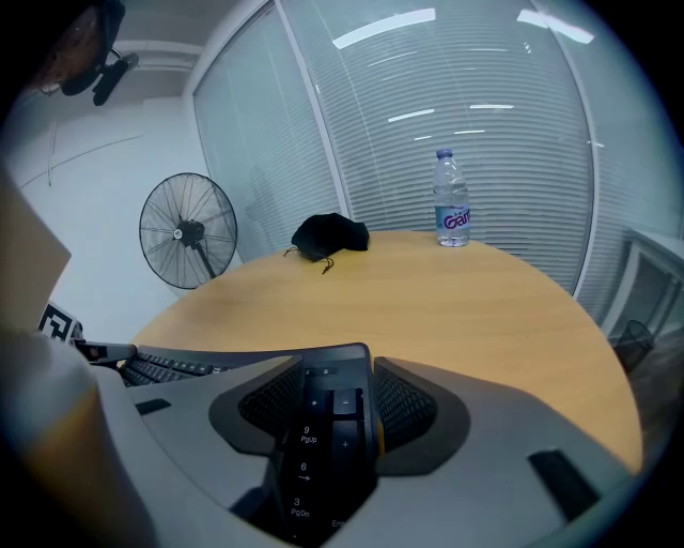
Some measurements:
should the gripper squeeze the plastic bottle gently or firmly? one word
Gently
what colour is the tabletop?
Light wood, yellowish tan
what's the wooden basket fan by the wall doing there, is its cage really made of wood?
No, it's a black wire cage
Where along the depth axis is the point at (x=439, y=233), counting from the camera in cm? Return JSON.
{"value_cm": 29.7}
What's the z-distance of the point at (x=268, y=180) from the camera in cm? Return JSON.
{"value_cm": 74.5}
